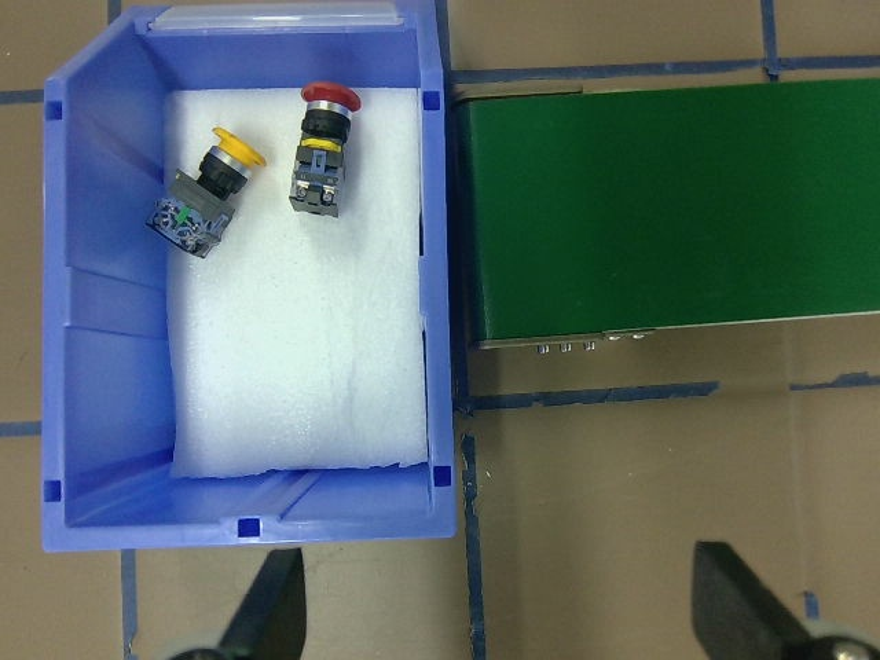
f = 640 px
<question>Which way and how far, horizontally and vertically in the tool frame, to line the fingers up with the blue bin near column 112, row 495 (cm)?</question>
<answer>Move the gripper 19.0 cm left and 4.9 cm down.</answer>
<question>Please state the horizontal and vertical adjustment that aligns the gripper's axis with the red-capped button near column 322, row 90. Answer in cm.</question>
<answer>Go 8.9 cm left and 18.3 cm up.</answer>
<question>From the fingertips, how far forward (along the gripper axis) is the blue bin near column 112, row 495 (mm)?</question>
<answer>That'd be 176 mm.</answer>
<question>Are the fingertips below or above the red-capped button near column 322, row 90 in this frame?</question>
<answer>The fingertips appear below the red-capped button near column 322, row 90 in the frame.</answer>
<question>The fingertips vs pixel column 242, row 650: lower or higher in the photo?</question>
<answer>In the photo, the fingertips appear higher than pixel column 242, row 650.</answer>
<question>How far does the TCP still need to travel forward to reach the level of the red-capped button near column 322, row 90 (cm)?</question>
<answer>Roughly 25.8 cm.</answer>
